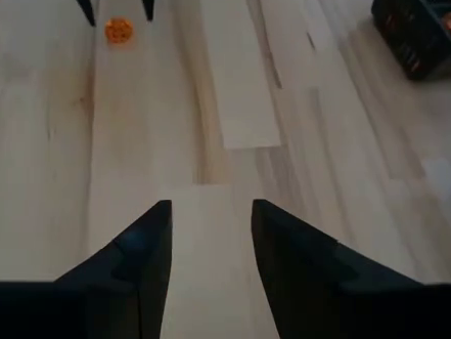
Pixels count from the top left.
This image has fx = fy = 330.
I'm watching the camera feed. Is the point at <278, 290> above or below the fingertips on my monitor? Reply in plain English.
The point at <278, 290> appears below the fingertips in the picture.

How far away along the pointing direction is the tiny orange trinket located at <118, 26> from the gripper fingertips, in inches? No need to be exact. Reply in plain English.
To be level with the tiny orange trinket located at <118, 26>, the gripper must still advance 8 in.

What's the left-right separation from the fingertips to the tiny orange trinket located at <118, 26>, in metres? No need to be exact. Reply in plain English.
To line the gripper up with the tiny orange trinket located at <118, 26>, it needs to move 0.06 m to the left.

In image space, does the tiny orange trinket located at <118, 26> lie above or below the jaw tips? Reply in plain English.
In the picture, the tiny orange trinket located at <118, 26> is above the jaw tips.

